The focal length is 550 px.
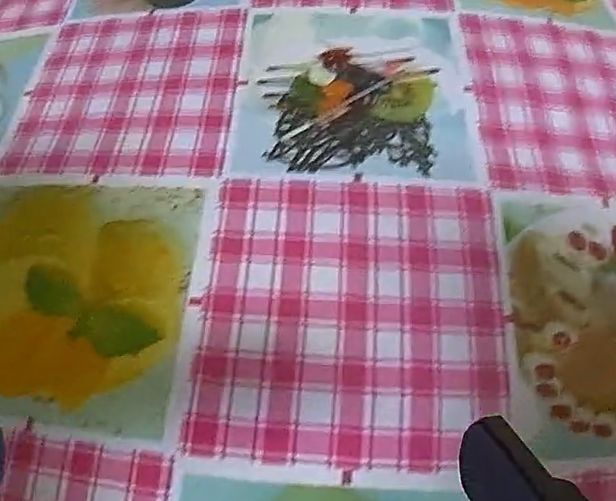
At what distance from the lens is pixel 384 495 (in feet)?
0.590

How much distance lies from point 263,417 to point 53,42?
0.267 meters

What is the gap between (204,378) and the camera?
0.662 feet

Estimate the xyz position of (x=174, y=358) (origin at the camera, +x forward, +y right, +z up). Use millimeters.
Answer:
(206, -51, -42)

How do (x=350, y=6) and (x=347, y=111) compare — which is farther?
(x=350, y=6)

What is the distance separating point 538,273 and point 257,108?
0.157 m

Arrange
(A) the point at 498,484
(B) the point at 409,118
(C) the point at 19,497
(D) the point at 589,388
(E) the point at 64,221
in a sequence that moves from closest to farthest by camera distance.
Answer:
1. (A) the point at 498,484
2. (C) the point at 19,497
3. (D) the point at 589,388
4. (E) the point at 64,221
5. (B) the point at 409,118

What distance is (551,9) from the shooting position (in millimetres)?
307

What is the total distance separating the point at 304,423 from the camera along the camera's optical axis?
193 millimetres

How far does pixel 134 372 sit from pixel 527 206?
0.611ft

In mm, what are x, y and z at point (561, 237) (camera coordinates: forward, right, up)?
(233, 117, 6)

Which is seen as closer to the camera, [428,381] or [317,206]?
[428,381]

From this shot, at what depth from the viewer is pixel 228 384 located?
201mm

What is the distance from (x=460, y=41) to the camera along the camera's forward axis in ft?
0.950

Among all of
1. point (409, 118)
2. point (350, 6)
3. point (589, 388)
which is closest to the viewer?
point (589, 388)

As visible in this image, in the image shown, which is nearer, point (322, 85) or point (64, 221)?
point (64, 221)

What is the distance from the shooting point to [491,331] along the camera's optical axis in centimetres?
21.2

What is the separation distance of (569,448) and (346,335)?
0.331 feet

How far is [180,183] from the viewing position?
248 millimetres

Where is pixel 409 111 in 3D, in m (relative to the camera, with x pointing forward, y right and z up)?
(0.269, 0.052, 0.070)

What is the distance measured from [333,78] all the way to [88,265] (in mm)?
156

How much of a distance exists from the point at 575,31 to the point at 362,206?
0.195 metres

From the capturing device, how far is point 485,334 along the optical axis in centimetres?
21.2
